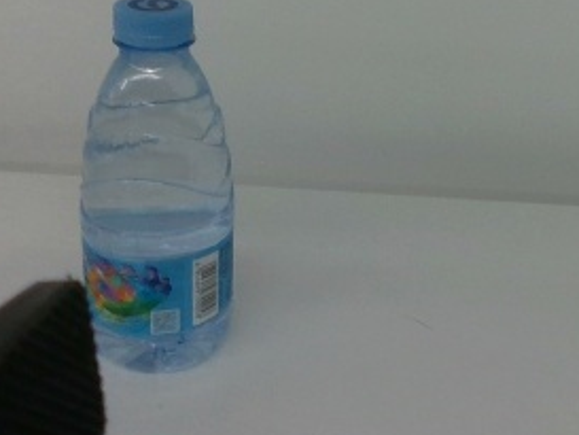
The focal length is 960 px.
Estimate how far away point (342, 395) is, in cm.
43.1
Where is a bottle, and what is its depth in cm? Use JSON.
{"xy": [158, 162], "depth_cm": 41.7}
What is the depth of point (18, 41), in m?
0.649
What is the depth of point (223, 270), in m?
0.443
